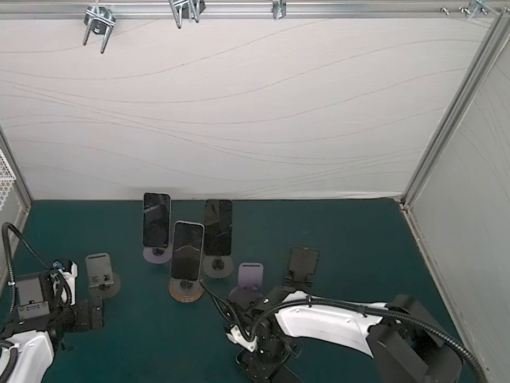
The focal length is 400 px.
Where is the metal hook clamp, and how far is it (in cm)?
(188, 3), 79.3 cm
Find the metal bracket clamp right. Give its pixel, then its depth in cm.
(478, 2), 78.8 cm
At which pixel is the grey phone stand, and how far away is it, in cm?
(103, 283), 99.5 cm
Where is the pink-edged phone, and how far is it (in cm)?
(188, 239), 94.4 cm
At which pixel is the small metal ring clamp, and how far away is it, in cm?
(279, 5), 80.4 cm
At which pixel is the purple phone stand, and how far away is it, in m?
(249, 273), 0.956 m
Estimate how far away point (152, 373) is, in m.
0.907
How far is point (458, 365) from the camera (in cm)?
51.8
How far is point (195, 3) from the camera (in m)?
0.771
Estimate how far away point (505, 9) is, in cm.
80.7
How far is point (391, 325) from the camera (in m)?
0.535
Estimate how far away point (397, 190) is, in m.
1.264
